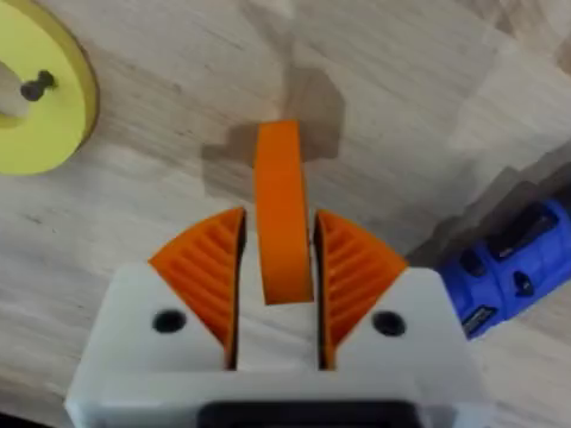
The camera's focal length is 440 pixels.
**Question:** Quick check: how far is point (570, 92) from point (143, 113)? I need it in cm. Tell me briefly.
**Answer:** Point (143, 113) lies at a distance from point (570, 92) of about 21 cm.

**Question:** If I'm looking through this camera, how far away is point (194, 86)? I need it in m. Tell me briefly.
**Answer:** The distance from the camera to point (194, 86) is 0.21 m.

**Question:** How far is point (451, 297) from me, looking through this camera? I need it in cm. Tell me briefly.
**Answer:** The camera is separated from point (451, 297) by 25 cm.

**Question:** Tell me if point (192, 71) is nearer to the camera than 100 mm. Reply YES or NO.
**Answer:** NO

